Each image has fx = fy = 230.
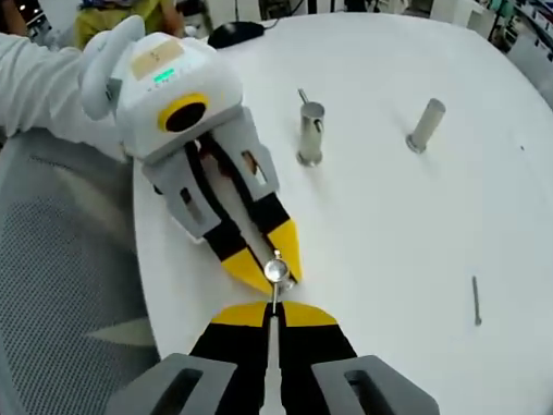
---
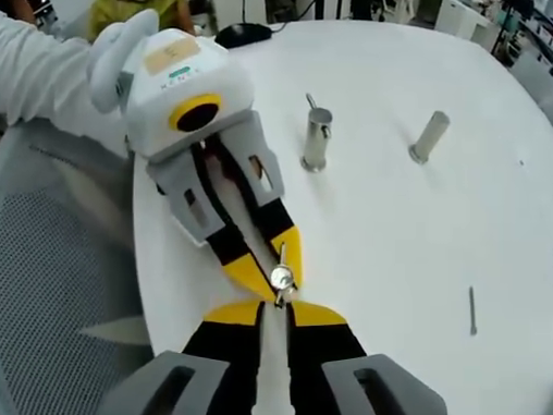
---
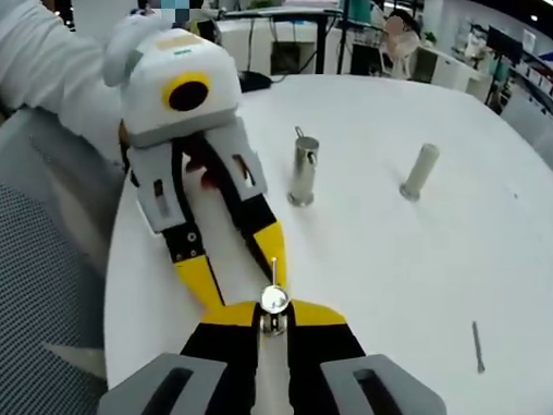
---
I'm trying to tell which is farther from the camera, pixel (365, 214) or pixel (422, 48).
pixel (422, 48)
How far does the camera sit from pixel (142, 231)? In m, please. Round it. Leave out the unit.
0.19
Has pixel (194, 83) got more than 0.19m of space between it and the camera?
No.
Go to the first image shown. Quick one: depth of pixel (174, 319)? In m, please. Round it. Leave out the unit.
0.17
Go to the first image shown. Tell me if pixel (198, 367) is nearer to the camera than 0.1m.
Yes.
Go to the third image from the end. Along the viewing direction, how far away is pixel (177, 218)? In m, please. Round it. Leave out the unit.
0.14
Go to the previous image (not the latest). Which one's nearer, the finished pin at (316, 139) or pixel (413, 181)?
finished pin at (316, 139)
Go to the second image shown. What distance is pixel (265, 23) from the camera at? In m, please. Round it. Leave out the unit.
1.41
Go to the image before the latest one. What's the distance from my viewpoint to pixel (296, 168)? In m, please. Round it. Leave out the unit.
0.22
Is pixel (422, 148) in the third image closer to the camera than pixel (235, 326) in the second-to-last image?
No.
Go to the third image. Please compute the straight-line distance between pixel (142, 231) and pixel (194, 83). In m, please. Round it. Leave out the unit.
0.15
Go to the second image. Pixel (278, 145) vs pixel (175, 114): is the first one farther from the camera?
Yes.
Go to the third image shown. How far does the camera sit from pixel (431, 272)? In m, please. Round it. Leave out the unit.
0.17
